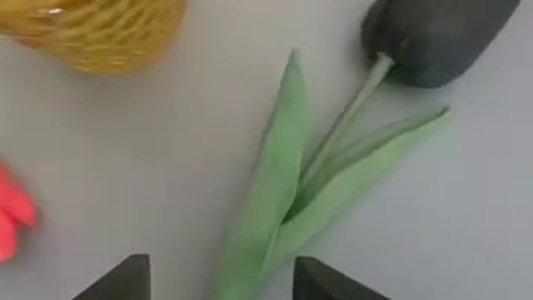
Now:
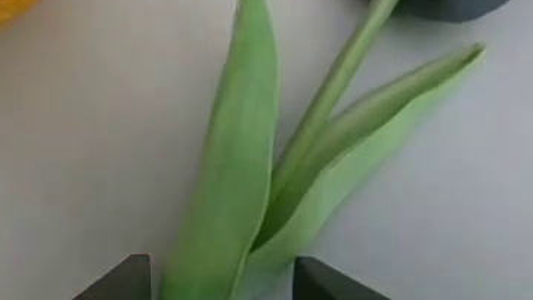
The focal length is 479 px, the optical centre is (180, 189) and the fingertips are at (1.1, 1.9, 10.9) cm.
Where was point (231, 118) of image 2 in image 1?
[274, 142]
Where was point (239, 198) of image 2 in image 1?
[276, 191]
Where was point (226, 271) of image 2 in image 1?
[264, 236]
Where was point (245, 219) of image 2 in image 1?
[279, 205]
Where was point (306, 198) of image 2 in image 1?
[318, 198]
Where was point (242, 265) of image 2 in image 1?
[275, 235]
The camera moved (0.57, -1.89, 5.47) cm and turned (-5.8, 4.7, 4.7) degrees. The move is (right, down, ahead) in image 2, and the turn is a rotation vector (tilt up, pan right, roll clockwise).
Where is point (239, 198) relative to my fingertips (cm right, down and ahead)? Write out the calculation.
Same point in image 1: (276, 191)
Lens distortion: small
Corrected for the turn = (276, 191) rotated by (5.8, -4.7, -4.7) degrees = (234, 136)
Shift in y = 136 - 198 = -62 px
Pixels from centre = 136 - 189 = -53 px
Depth = (focal length × move down - pixels from centre × move ahead) / shift = (479 × (-1.89) - (-53) × 5.47) / (-62) = (-905.31 - (-289.91)) / (-62) = -615.4 / (-62) = 9.9 cm
Right of the camera = (x - centre x) × depth / focal length = (239 - 180) × 9.9 / 479 = 1.2 cm
Down from the camera = (y - centre y) × depth / focal length = (198 - 189) × 9.9 / 479 = 0.2 cm
From the fingertips = (right, down, depth) - fingertips = (1.2, 0.2, 9.9) - (1.1, 1.9, 10.9) = (0.1, -1.7, -1.0) cm
Would closing now pinch that exact spot? no
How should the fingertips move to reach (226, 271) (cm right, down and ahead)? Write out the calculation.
Same point in image 1: (264, 236)
Lens distortion: small
Corrected for the turn = (264, 236) rotated by (5.8, -4.7, -4.7) degrees = (225, 182)
Shift in y = 182 - 271 = -89 px
Pixels from centre = 182 - 189 = -7 px
Depth = (focal length × move down - pixels from centre × move ahead) / shift = (479 × (-1.89) - (-7) × 5.47) / (-89) = (-905.31 - (-38.29)) / (-89) = -867.02 / (-89) = 9.7 cm
Right of the camera = (x - centre x) × depth / focal length = (226 - 180) × 9.7 / 479 = 0.9 cm
Down from the camera = (y - centre y) × depth / focal length = (271 - 189) × 9.7 / 479 = 1.7 cm
From the fingertips = (right, down, depth) - fingertips = (0.9, 1.7, 9.7) - (1.1, 1.9, 10.9) = (-0.2, -0.2, -1.2) cm
Would closing now pinch that exact spot? yes
